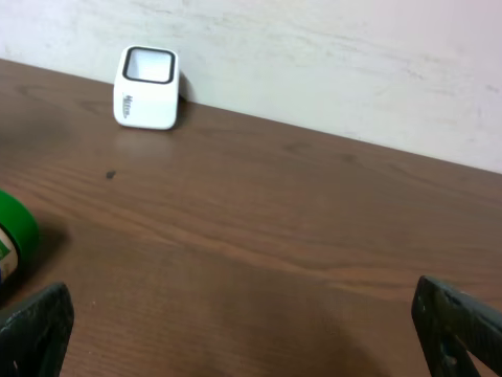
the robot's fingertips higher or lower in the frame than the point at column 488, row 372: higher
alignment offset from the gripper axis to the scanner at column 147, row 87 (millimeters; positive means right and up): [-125, +2]
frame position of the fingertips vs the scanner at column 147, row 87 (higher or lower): lower
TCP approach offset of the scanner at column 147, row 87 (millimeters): 410
